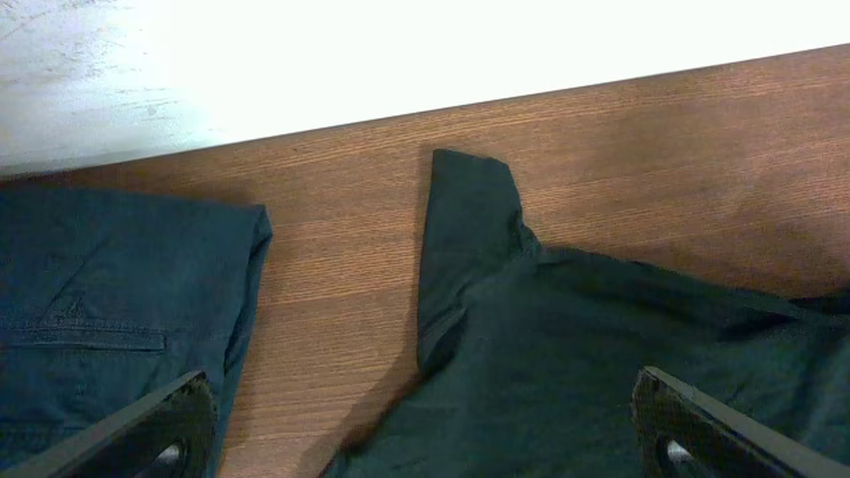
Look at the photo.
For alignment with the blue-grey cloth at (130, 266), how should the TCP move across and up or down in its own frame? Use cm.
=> 21.8cm to the left, 8.4cm down
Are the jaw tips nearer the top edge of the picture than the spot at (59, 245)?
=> no
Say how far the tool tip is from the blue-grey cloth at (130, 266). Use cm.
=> 31.0cm
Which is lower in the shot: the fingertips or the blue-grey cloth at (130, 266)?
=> the fingertips
